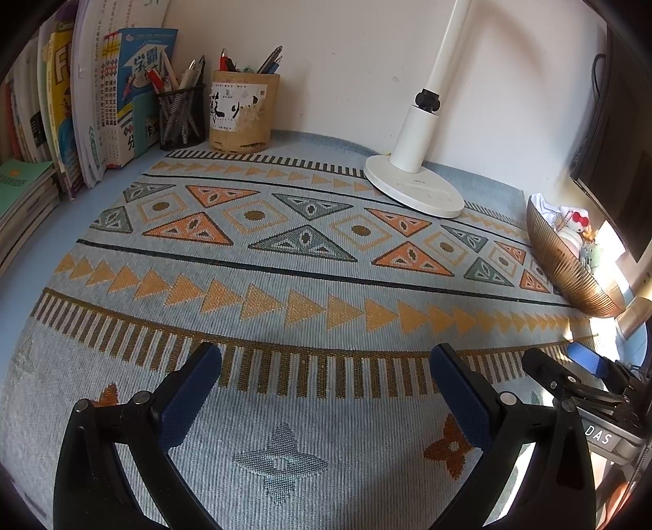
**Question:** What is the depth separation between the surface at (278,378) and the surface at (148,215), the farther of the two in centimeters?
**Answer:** 6.8 cm

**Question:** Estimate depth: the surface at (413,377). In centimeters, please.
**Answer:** 13.9 cm

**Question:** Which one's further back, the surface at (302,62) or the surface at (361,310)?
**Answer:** the surface at (302,62)

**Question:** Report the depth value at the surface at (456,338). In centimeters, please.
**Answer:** 16.7 cm

